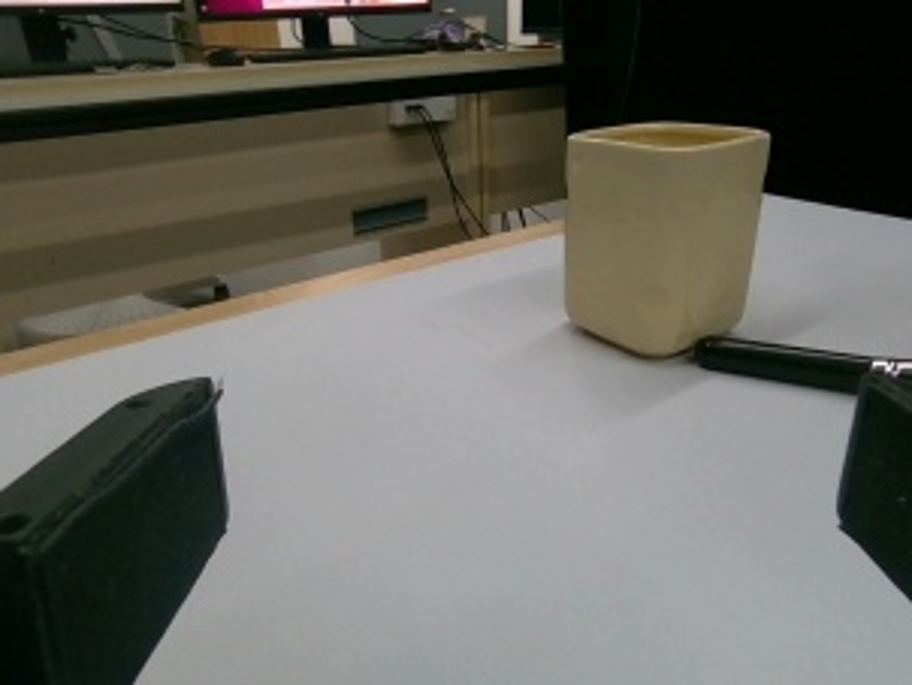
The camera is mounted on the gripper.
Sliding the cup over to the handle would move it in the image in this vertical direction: down.
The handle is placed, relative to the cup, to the right in this shot.
